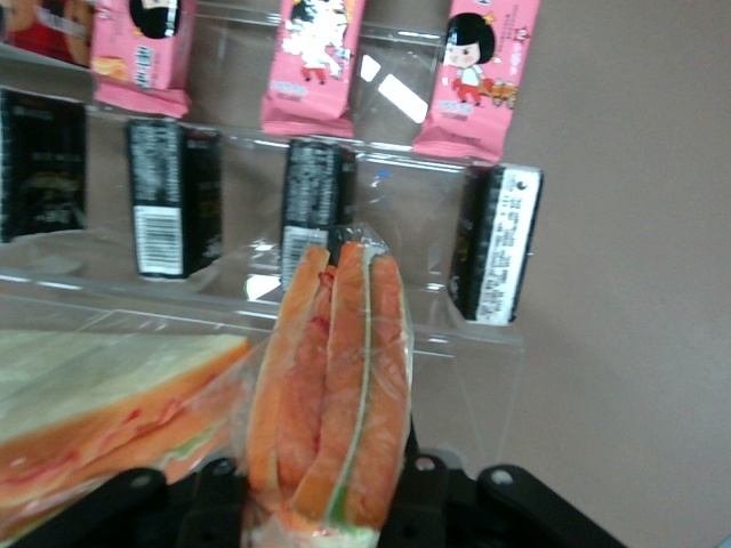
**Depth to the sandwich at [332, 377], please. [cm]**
12.6 cm.

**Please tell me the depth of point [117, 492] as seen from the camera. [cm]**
9.8 cm.

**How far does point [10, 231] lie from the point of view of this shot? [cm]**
21.1 cm.

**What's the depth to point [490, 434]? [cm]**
38.1 cm.

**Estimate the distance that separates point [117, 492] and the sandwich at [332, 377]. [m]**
0.057 m.

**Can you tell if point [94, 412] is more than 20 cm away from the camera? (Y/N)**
N.

